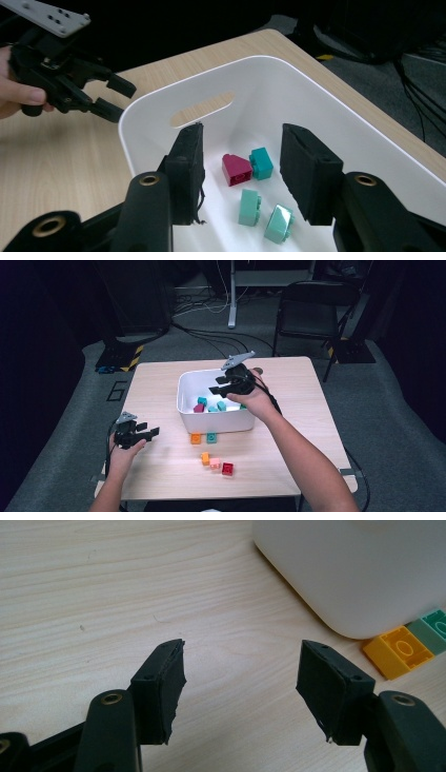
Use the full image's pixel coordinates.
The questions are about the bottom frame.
Am I right that the orange brick at x=398, y=650 is wider than 2 centimeters? Write 1 for yes and 0 for no. -> 1
Estimate the distance from the camera to the orange brick at x=398, y=650. No need to be exact. Answer in a sentence. -> I'd say 17 centimeters.
